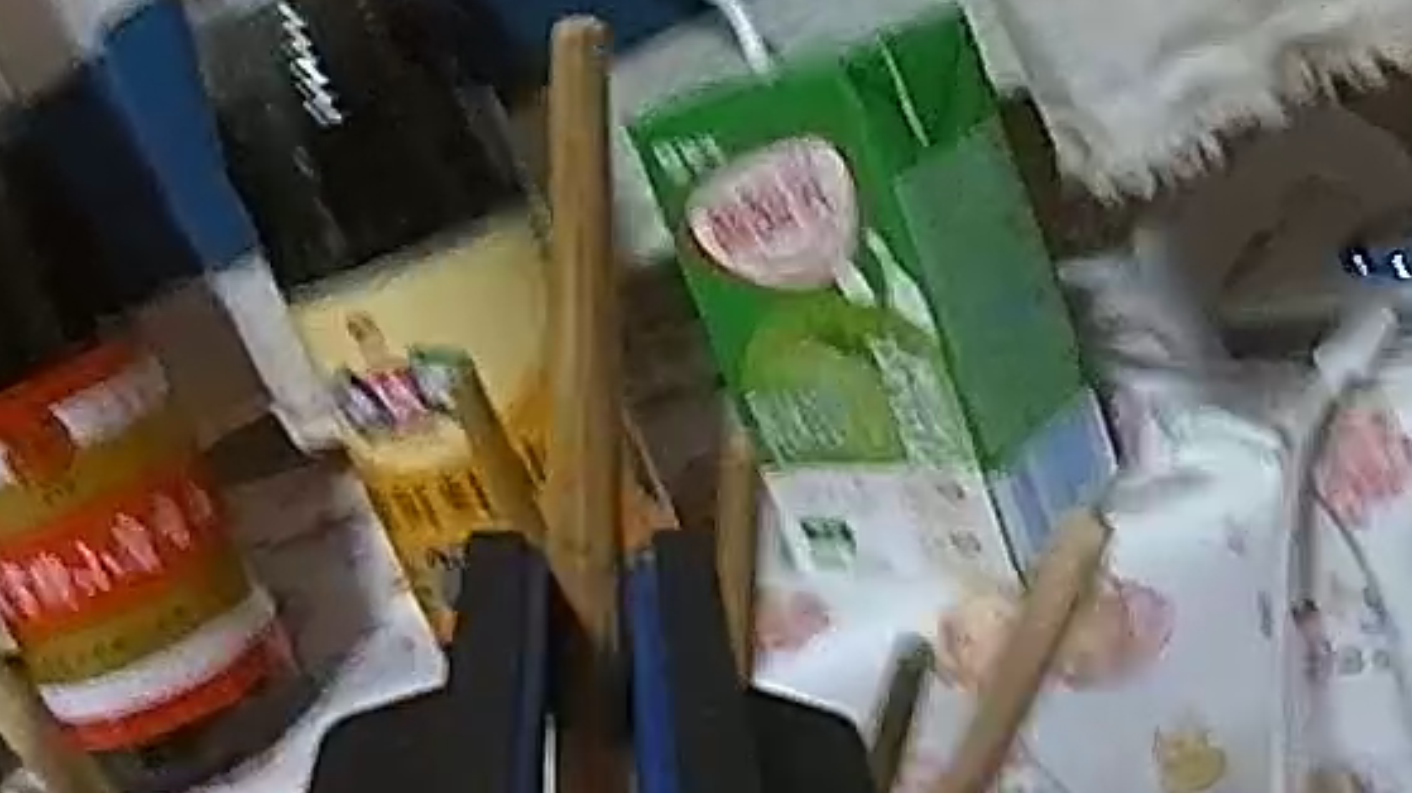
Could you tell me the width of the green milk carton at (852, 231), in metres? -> Somewhere near 0.070 metres.
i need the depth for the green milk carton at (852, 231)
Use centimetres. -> Somewhere near 28.1 centimetres.
